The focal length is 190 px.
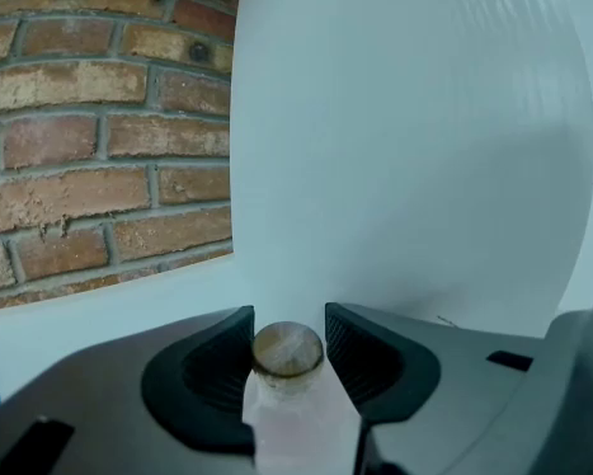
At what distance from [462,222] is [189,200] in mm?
259

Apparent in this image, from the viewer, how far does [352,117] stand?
0.303 ft

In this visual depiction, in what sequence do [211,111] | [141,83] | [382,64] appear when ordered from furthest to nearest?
[211,111]
[141,83]
[382,64]

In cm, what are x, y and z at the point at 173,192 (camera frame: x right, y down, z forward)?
(-14.7, -5.2, 19.9)

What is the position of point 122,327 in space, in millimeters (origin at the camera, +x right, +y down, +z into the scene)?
(-148, 82, 124)

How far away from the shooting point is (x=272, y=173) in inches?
5.17

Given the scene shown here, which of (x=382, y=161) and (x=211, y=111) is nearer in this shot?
(x=382, y=161)

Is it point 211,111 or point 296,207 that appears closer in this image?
point 296,207

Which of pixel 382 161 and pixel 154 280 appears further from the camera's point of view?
pixel 154 280

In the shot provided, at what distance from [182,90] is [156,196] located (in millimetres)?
131

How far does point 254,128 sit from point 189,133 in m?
0.121

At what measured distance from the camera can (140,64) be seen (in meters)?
0.120

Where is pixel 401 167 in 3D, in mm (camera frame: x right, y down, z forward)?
(54, -35, 87)

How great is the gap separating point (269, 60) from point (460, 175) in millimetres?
138

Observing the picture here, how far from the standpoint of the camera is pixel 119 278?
0.172 metres

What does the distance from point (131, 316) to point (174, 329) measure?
120 millimetres

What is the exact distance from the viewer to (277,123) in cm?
11.8

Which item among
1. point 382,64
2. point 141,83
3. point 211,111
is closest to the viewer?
point 382,64

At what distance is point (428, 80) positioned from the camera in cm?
6.3

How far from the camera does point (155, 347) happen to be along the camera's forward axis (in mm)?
52

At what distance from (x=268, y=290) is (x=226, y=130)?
0.696 ft

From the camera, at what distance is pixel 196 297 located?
0.172m

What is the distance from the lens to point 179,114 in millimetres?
175
